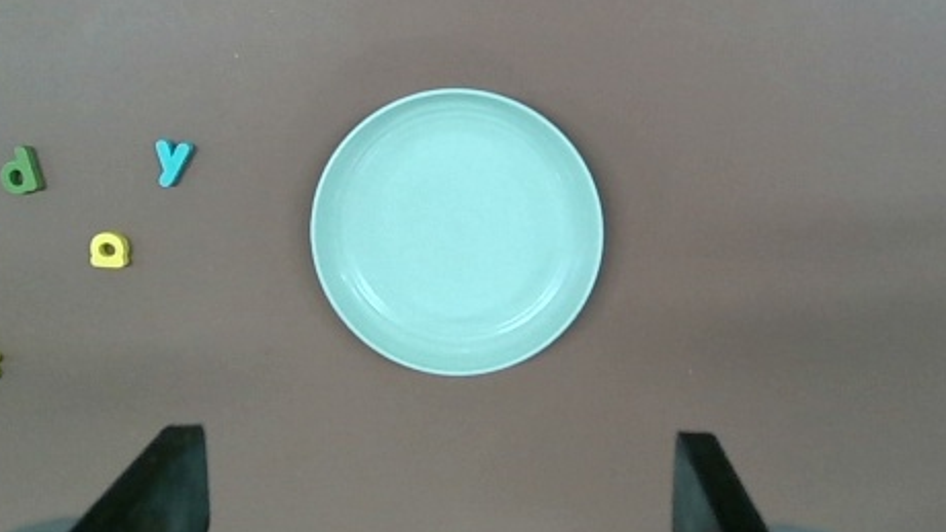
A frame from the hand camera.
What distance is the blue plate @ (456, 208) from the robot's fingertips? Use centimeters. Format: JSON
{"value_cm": 39.5}
